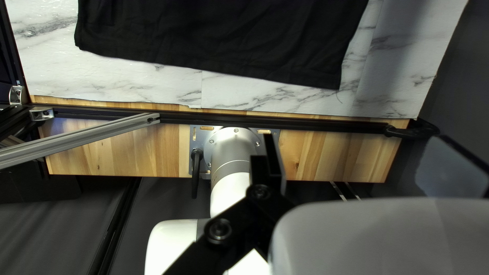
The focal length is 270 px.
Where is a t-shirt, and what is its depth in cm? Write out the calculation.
Position in the image: (275, 40)
Edge pixels: (76, 44), (348, 44)
Size in the image = 348 - 76 = 272 px
Real size ~ 47.1 cm
Depth = focal length * real size / size in the image = 270 * 47.1 / 272 = 46.8 cm
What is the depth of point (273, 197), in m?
0.10
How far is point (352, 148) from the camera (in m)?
0.61
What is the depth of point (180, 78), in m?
0.49
